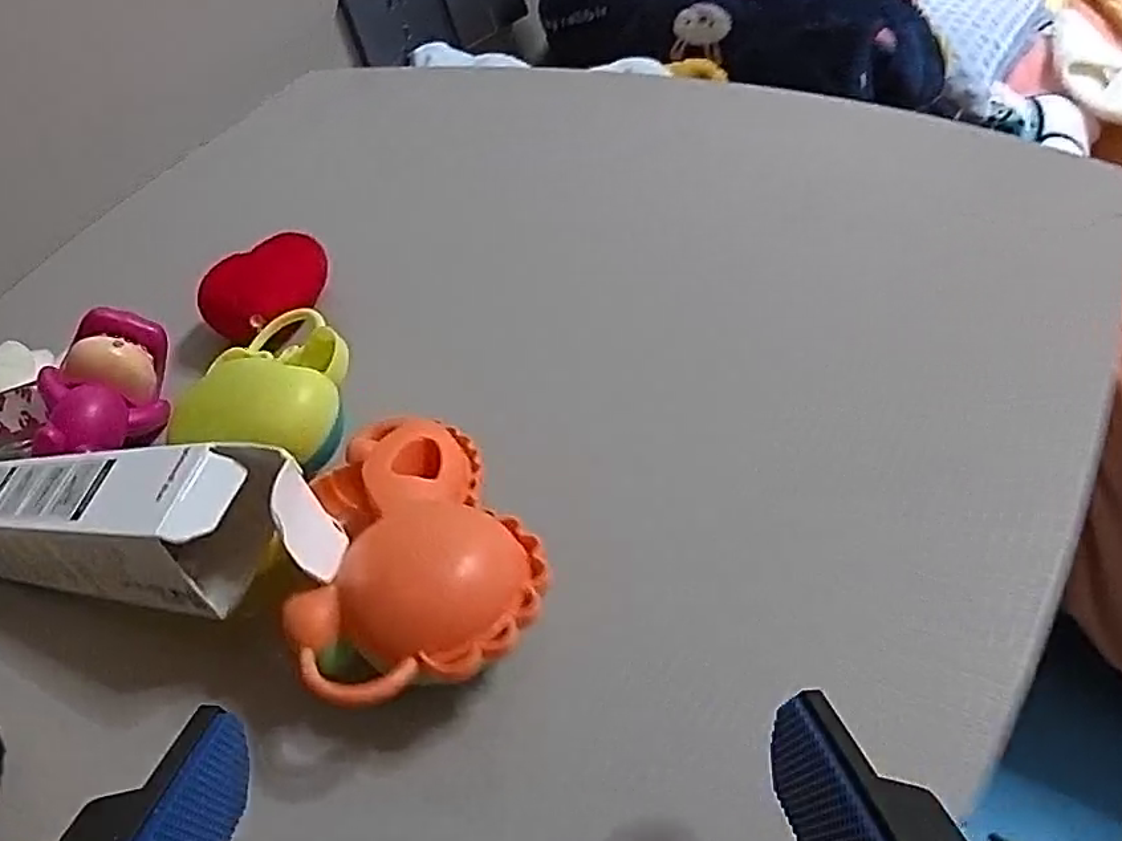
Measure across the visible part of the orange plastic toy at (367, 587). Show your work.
Real span: about 4.7 cm
Edge pixels: (291, 640), (485, 508)
Span in the image = sqrt((485 - 291)^2 + (640 - 508)^2) = 235 px
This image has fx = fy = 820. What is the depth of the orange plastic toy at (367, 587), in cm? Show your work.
Distance = focal length * real span / span in the image = 820 * 4.7 / 235 = 16.4 cm
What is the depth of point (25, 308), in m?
0.374
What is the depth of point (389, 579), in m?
0.154
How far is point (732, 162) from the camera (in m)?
0.275
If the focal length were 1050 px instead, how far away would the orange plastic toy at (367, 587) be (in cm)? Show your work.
Distance = focal length * real span / span in the image = 1050 * 4.7 / 235 = 21.0 cm
